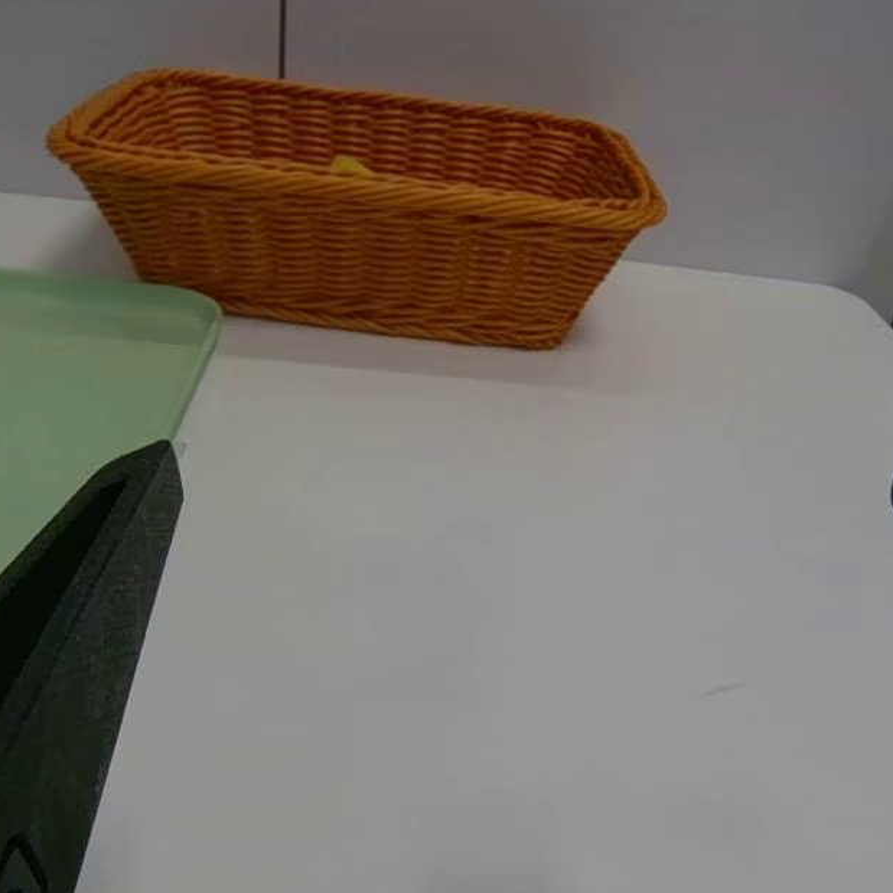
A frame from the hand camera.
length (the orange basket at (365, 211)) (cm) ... 25.2
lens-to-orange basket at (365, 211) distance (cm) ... 42.5
